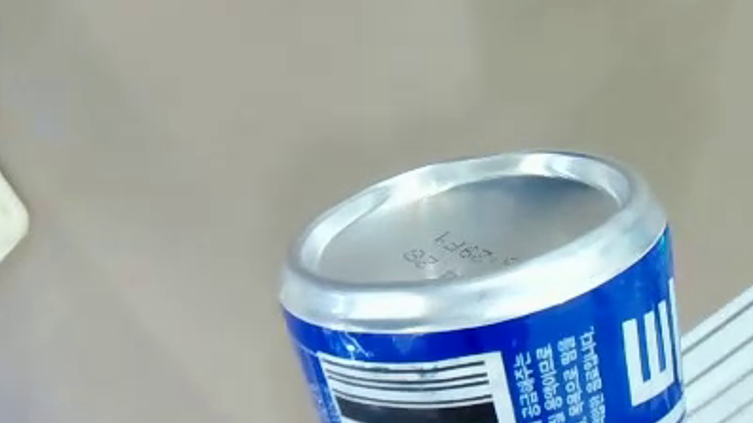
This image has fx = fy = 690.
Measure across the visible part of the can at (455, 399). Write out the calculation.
True size ~ 4.9 cm
Opposite edges: (318, 412), (681, 378)
Apparent size = sqrt((681 - 318)**2 + (412 - 378)**2) = 365 px
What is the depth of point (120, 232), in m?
0.373
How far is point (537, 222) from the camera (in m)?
0.089
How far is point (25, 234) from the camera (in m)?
0.367
